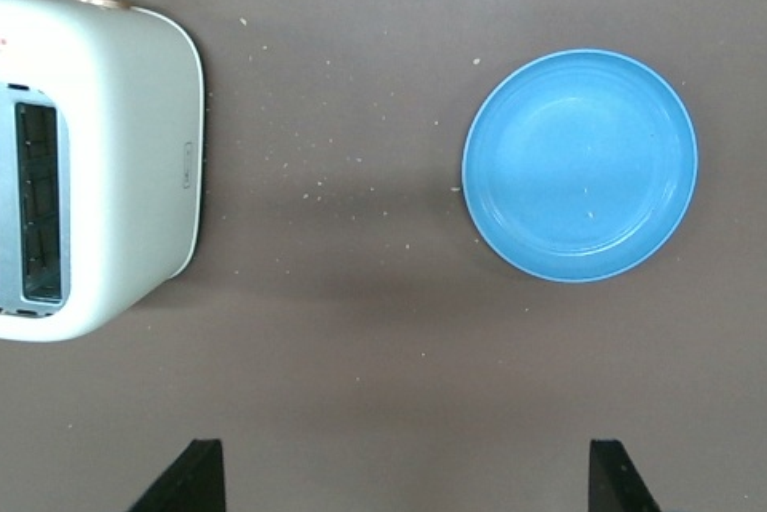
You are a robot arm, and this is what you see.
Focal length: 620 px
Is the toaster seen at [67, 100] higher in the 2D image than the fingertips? Yes.
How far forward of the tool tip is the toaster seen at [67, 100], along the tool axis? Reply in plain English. I'd say 0.215 m.
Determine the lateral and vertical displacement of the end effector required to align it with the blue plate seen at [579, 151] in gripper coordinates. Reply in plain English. The alignment correction needed for the blue plate seen at [579, 151] in the gripper frame is 0.124 m to the right and 0.087 m up.
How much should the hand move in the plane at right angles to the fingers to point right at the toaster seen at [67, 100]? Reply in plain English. Approximately 0.218 m to the left and 0.115 m up.
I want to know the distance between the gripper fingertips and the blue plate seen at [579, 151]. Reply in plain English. The fingertips are 0.413 m from the blue plate seen at [579, 151].
